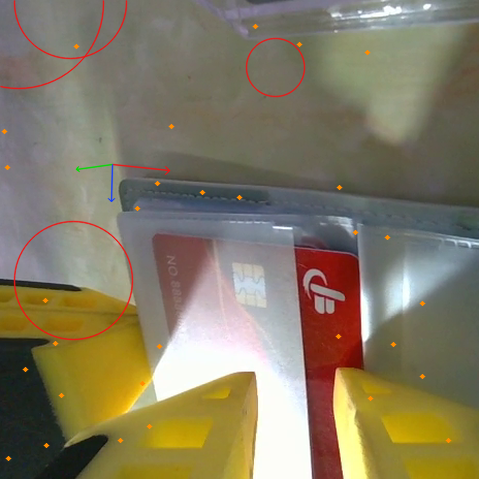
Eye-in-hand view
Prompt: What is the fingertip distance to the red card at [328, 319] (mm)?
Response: 20 millimeters

